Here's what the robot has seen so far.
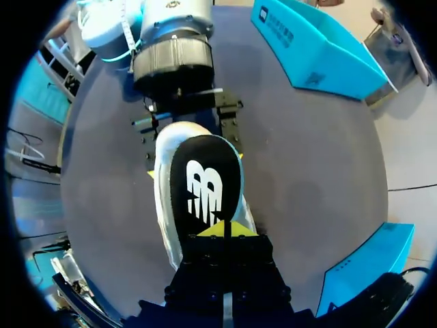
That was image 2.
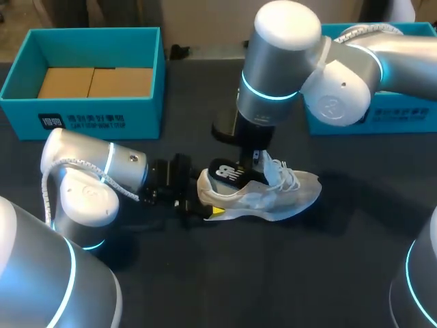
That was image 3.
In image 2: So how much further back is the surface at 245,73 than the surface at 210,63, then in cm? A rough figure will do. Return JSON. {"result_cm": 16}
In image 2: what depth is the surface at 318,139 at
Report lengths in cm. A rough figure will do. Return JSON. {"result_cm": 24}
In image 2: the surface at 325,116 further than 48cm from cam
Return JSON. {"result": false}
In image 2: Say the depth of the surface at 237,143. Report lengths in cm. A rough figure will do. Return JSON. {"result_cm": 17}
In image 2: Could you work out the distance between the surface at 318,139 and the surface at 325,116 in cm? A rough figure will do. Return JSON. {"result_cm": 7}
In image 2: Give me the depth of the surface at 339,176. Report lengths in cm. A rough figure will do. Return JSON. {"result_cm": 23}
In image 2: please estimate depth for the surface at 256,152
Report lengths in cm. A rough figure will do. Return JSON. {"result_cm": 22}
